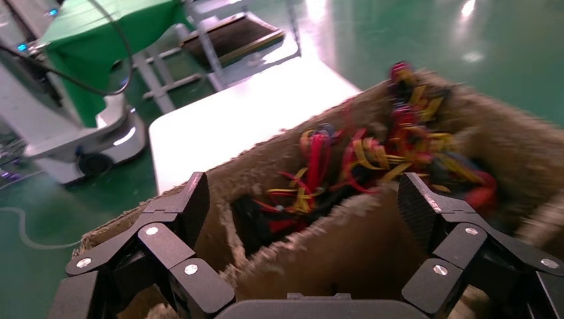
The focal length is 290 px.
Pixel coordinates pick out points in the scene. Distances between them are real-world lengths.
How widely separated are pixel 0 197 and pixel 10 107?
3.048 feet

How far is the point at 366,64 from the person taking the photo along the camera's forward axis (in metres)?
2.24

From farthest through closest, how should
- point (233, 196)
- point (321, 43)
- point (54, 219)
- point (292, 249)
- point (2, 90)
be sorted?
1. point (321, 43)
2. point (54, 219)
3. point (2, 90)
4. point (233, 196)
5. point (292, 249)

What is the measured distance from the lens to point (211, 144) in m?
0.78

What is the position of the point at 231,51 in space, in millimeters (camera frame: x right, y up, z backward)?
(-317, 658, -1713)

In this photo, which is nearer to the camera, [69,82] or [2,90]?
[69,82]

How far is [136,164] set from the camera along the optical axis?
184.9 centimetres

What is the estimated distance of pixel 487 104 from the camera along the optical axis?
0.894 feet

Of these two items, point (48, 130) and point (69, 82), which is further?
point (48, 130)

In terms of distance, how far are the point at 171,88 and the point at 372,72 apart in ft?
5.31

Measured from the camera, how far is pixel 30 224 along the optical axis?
1.69m

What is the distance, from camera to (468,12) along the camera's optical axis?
2.46 meters

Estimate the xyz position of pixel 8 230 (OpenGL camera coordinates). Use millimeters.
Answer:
(-1643, -403, -1712)

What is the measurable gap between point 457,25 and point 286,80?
2.17m

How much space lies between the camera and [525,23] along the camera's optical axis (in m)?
2.15

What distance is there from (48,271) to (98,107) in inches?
33.81

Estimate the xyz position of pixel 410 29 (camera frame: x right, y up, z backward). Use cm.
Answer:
(107.3, 114.1, -246.8)

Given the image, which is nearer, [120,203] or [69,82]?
[69,82]

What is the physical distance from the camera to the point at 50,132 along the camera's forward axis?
1.59 meters

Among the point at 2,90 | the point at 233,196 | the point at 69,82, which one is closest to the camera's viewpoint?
the point at 233,196

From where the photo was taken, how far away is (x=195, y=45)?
6.243 feet

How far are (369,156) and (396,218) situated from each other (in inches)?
2.56

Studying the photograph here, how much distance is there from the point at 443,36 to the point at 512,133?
2.47 metres
